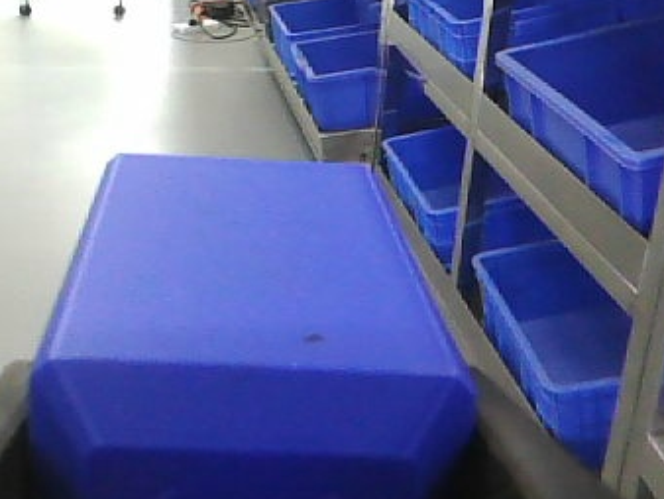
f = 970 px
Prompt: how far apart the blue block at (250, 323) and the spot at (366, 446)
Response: Around 1.9 centimeters, point to point.

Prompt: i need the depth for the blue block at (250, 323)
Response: Close to 10.8 centimeters.

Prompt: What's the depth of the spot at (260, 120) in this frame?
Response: About 329.1 centimeters.

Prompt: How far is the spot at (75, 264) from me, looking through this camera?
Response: Roughly 12.4 centimeters from the viewpoint.

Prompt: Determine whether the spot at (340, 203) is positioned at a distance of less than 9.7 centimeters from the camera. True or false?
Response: False

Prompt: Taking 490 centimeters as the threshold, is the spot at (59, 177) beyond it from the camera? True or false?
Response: False

